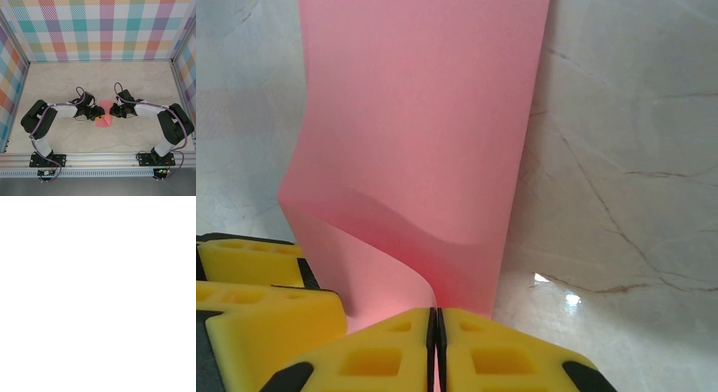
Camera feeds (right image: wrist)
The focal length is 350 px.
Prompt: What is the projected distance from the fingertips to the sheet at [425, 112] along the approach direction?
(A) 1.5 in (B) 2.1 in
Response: A

